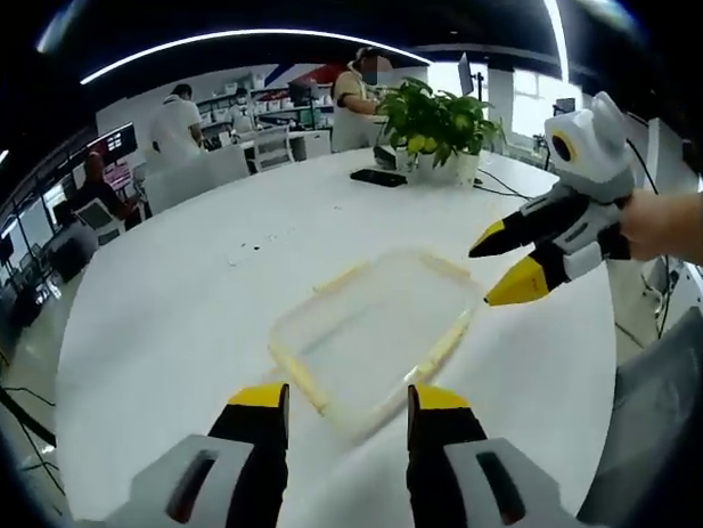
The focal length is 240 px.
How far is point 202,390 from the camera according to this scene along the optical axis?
188 millimetres

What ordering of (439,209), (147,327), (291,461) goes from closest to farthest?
1. (291,461)
2. (147,327)
3. (439,209)

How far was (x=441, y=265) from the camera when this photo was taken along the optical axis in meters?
0.344

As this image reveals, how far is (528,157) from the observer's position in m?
2.218

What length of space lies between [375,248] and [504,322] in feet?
0.738

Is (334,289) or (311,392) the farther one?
(334,289)

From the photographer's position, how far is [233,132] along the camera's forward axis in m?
4.089

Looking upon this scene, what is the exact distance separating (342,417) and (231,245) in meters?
0.369

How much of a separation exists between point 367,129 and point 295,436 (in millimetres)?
1492

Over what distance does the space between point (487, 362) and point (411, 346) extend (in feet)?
0.278

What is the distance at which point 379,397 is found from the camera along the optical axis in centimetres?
18.9

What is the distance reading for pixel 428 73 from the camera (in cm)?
425.8

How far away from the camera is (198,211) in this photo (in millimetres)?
610

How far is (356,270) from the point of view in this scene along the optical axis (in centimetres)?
34.0

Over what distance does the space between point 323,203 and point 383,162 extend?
1.235 ft

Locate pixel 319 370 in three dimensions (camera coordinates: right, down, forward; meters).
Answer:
(-0.031, 0.101, 0.215)

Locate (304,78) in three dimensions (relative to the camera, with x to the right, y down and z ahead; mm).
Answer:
(-1123, -4575, 4554)

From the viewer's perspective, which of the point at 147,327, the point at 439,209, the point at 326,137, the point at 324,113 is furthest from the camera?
the point at 324,113

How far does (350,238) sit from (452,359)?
10.37 inches

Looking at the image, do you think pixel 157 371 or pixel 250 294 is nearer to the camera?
pixel 157 371

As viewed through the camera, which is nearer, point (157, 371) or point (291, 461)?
point (291, 461)

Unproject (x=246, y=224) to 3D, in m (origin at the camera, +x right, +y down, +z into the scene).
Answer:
(-0.230, -0.089, 0.493)

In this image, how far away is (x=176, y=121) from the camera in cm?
149.6
